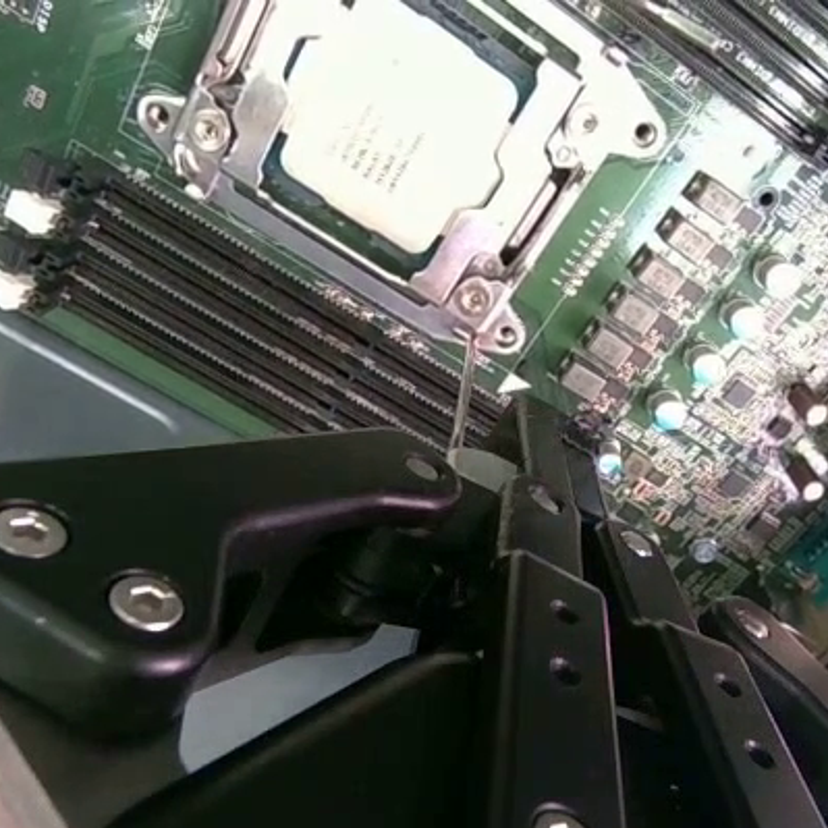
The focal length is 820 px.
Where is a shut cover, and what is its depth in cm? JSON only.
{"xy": [245, 129], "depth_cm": 17.8}
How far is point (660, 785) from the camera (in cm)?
8.5
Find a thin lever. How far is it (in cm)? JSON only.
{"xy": [465, 384], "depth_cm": 21.1}
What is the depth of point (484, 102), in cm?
17.4
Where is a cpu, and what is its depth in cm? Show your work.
Pixel: (376, 125)
Edges: (337, 208), (456, 38)
Size in pixels = √((456 - 337)² + (208 - 38)²) = 208 px
Actual size ≈ 4.3 cm
Distance = focal length · actual size / size in pixels = 820 · 4.3 / 208 = 17.0 cm
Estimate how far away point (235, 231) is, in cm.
19.5
